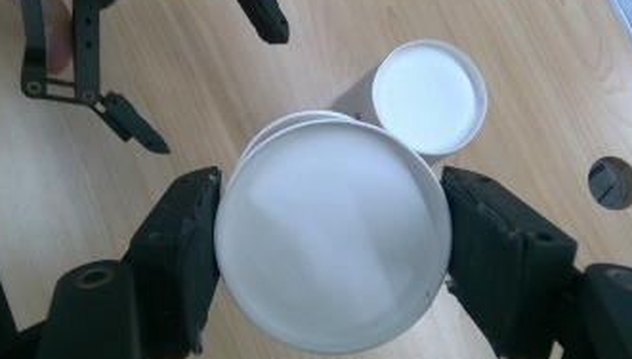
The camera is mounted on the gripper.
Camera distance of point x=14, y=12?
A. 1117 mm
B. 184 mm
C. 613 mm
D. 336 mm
D. 336 mm
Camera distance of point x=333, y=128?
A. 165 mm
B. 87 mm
B. 87 mm
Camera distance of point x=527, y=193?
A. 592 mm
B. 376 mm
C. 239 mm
B. 376 mm
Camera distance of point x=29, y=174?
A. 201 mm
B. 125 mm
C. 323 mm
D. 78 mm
C. 323 mm
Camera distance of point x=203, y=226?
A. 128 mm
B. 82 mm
B. 82 mm
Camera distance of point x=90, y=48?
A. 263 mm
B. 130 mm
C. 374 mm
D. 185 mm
D. 185 mm
